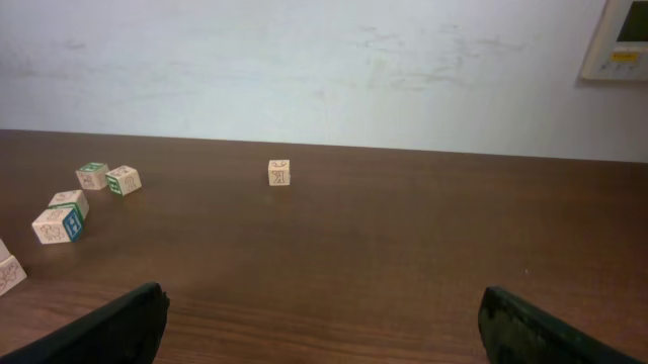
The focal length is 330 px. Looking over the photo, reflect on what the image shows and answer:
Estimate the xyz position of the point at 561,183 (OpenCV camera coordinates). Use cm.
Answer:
(37.4, 0.4, 50.7)

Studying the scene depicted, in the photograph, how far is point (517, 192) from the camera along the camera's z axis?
48.5 centimetres

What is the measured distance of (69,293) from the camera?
1.031 feet

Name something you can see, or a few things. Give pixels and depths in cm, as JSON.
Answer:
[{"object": "beige wall-mounted control panel", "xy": [619, 40], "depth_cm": 47.8}]

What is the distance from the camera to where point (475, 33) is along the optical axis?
1.664 feet

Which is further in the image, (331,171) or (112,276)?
(331,171)

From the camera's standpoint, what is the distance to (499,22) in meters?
0.49

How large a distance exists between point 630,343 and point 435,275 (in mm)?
158

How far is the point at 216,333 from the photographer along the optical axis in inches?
10.94

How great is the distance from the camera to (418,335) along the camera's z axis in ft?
0.91

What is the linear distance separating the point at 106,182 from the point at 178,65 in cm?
24.3

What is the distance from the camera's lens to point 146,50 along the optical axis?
1.919 feet

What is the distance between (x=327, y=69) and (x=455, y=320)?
430 mm

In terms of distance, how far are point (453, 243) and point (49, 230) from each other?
1.513 feet

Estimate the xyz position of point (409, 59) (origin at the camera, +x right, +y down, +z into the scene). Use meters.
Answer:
(0.145, -0.200, 0.537)

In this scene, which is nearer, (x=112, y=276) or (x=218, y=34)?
(x=112, y=276)

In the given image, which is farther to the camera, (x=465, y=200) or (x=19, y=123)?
(x=19, y=123)

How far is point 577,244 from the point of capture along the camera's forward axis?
15.02 inches
